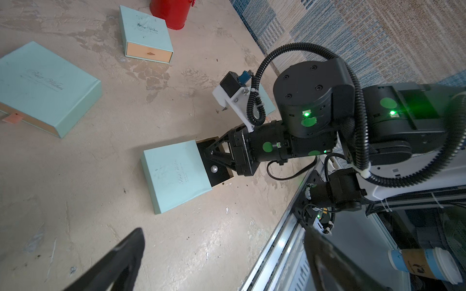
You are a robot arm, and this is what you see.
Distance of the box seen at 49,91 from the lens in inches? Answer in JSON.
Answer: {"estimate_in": 8.1}
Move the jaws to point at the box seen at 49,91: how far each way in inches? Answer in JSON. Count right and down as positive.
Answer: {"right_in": -8.8, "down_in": -1.9}
